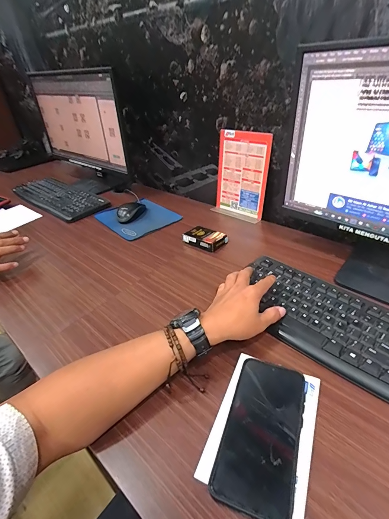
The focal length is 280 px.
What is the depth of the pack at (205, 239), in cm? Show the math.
Edges: (184, 233), (225, 245)
Real span ≈ 10.2 cm
Apparent span = √((225 − 184)² + (245 − 233)²) = 43 px
Distance = focal length × real span ÷ apparent span = 280 × 10.2 ÷ 43 = 66.4 cm
